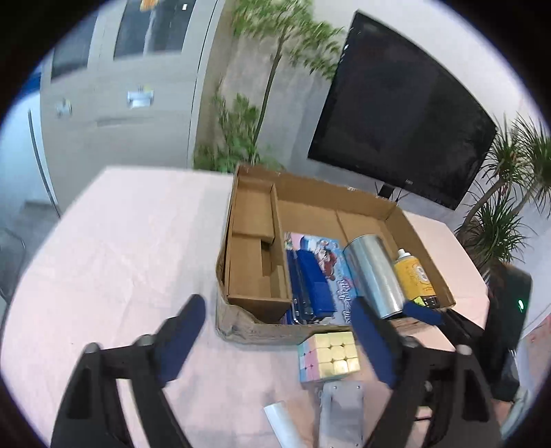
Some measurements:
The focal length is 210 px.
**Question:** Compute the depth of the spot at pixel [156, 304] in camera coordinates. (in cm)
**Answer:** about 26.0 cm

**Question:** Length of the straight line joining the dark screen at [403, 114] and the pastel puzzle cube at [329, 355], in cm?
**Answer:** about 92.0 cm

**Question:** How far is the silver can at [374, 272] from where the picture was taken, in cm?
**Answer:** about 31.2 cm

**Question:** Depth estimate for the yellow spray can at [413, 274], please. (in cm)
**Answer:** about 32.0 cm

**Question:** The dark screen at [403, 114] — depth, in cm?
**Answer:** about 66.1 cm

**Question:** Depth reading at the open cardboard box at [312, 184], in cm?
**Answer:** about 49.6 cm

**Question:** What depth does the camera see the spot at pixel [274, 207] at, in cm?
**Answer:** about 38.8 cm

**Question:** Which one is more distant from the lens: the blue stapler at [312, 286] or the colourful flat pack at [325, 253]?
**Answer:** the colourful flat pack

